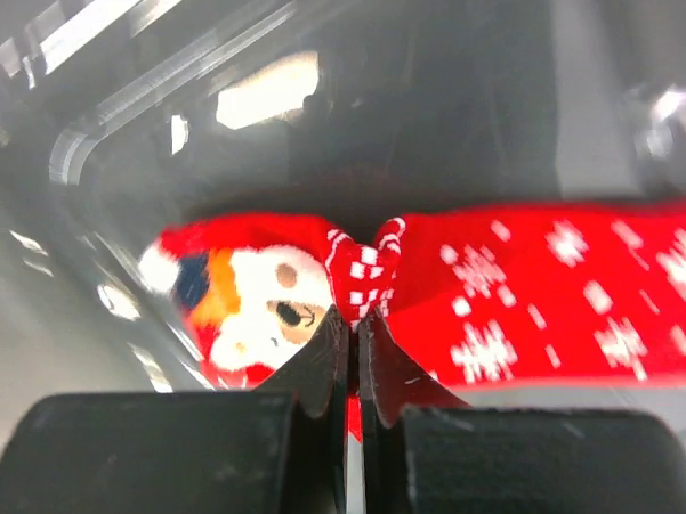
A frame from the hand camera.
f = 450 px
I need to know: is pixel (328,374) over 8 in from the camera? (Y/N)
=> N
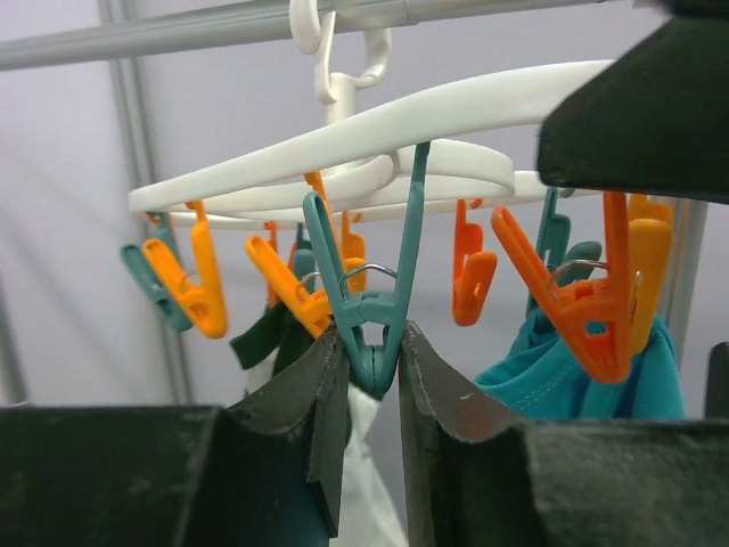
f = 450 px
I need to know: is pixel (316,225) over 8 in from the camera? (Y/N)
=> N
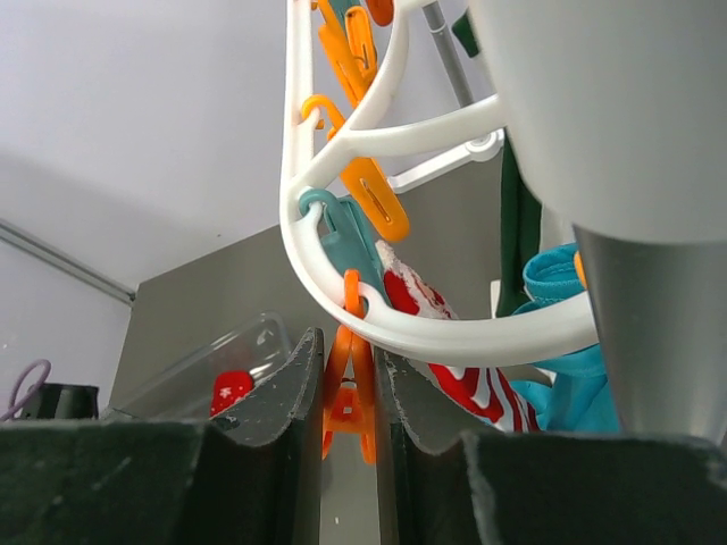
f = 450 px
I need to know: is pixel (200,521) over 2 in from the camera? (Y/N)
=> N
